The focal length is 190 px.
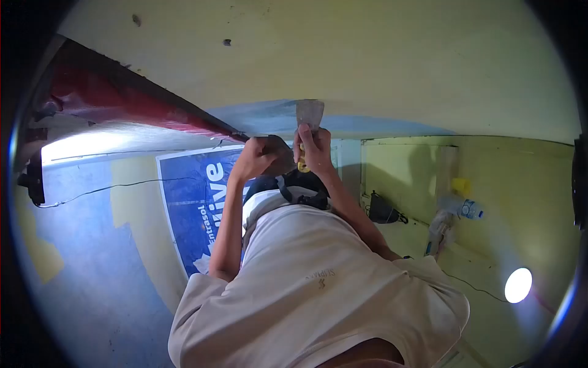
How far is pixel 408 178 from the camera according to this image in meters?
1.273

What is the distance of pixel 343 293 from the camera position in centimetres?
18.8

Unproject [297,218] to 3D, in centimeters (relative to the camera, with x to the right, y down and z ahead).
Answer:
(-0.5, 7.1, 37.5)

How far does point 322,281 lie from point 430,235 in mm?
1061

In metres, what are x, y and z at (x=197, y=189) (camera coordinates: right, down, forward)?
(-1.199, 0.078, 1.946)

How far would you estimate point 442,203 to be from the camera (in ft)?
2.809

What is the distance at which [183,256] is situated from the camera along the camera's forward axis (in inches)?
84.20

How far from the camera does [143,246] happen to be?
1287mm

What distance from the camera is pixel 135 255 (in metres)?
1.260

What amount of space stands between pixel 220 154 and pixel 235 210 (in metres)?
1.691

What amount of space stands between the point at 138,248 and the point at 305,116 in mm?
2040

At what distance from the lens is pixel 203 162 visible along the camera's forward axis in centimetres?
191.2

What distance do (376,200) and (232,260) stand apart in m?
1.718

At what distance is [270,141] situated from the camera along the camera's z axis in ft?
1.400

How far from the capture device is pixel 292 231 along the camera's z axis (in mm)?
328

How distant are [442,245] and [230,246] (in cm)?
123.7

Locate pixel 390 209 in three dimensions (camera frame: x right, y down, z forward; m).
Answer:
(0.820, 0.248, 1.576)
